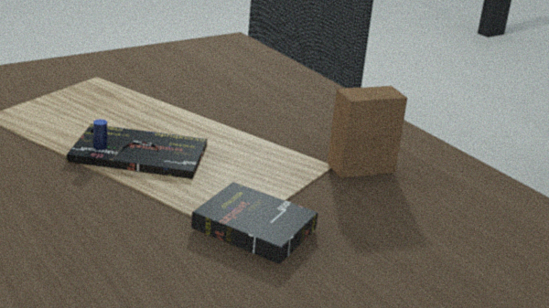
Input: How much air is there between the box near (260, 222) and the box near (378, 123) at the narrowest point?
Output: About 14.0 cm
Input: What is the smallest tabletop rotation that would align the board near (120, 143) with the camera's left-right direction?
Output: About 6°
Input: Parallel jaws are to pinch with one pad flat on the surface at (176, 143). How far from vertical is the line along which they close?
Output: About 0°
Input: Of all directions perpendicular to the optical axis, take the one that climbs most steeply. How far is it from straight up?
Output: About 27°
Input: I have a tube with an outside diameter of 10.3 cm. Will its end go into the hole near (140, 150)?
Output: No
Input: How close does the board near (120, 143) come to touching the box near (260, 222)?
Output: About 6.8 cm
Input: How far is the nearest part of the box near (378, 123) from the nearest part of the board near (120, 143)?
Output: About 18.0 cm
